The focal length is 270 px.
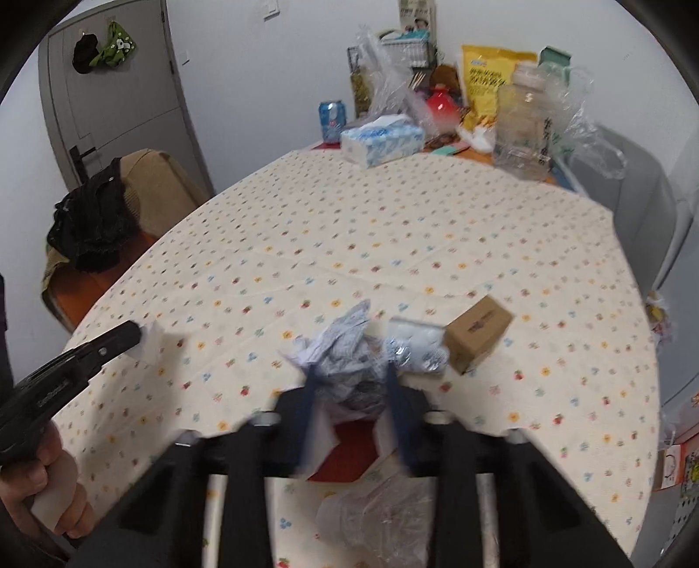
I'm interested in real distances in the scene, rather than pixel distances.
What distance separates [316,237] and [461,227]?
0.167 m

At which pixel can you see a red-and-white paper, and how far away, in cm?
(345, 450), 14.4 cm

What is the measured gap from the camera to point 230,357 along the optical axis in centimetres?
19.9

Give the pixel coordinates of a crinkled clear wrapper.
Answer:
(415,345)

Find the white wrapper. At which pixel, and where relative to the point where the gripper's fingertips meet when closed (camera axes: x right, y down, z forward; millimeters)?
(151, 340), offset (-157, -5, 38)

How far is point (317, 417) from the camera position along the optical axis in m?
0.090

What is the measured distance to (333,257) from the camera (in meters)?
0.267

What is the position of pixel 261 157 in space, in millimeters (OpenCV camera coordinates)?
(-468, -752, 1222)

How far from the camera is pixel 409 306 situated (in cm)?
21.2

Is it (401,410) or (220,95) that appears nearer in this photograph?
(401,410)

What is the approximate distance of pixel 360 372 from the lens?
0.122 m

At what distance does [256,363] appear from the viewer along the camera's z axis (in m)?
0.193

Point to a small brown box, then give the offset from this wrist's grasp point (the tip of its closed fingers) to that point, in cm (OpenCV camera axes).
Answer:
(479, 334), offset (7.8, -1.5, 2.1)

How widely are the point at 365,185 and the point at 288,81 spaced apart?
0.929 meters

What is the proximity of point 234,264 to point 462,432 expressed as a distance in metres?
0.278

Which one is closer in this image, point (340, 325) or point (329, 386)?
point (329, 386)

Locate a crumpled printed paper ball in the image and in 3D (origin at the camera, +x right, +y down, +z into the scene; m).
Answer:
[345, 354], at (-0.002, 0.026, 0.128)

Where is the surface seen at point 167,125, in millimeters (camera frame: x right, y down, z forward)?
(-1127, -1080, 1109)

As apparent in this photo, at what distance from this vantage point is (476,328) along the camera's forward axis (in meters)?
0.153

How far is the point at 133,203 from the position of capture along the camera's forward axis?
45.8 centimetres

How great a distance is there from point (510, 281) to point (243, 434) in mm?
243
